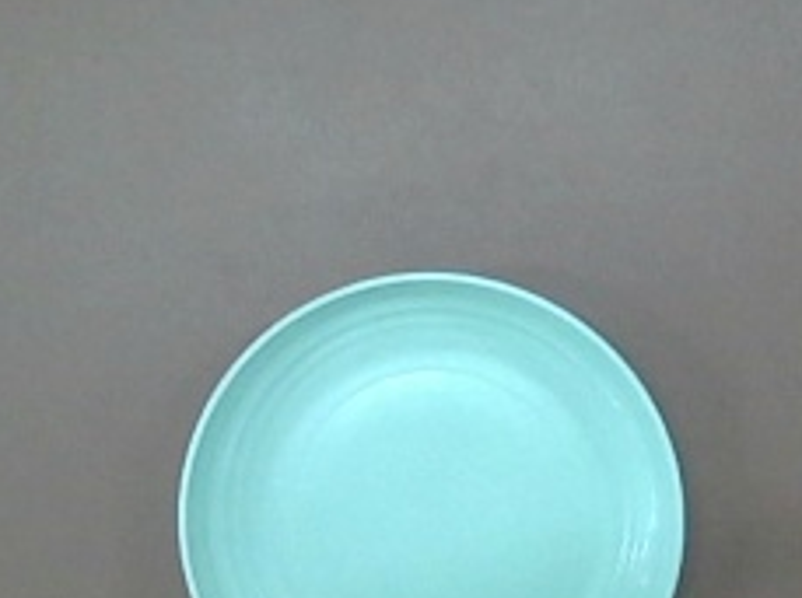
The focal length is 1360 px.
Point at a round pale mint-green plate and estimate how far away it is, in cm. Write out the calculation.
Position in the image: (432, 494)
Edge pixels: (180, 521), (684, 521)
Size in pixels = 684 − 180 = 504 px
True size ≈ 19.7 cm
Depth = focal length × true size ÷ size in pixels = 1360 × 19.7 ÷ 504 = 53.2 cm
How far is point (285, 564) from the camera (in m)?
0.552
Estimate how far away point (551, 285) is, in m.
0.545
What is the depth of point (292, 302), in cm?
54.4
